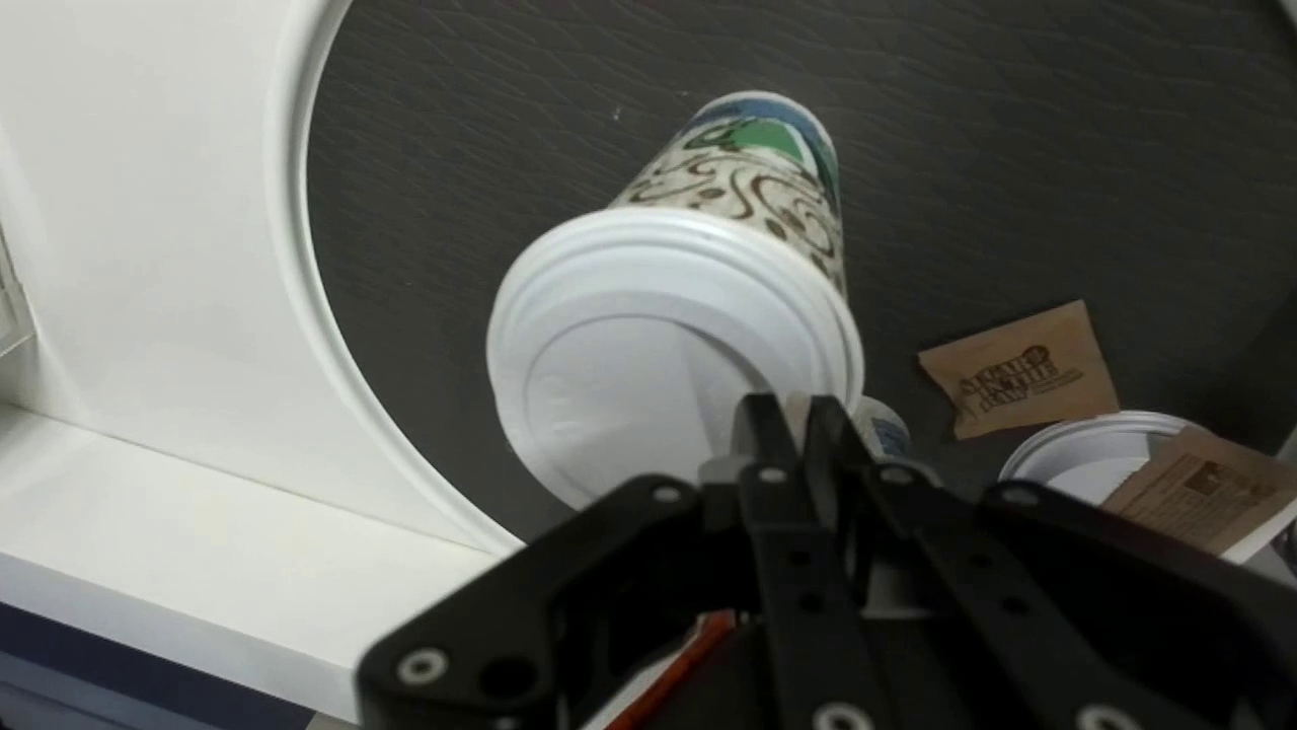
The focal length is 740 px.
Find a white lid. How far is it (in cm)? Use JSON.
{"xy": [664, 312], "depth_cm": 16.1}
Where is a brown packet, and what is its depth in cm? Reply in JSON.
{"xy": [1019, 373], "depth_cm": 28.2}
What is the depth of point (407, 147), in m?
0.31
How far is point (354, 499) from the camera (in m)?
0.50
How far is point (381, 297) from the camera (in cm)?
36.9
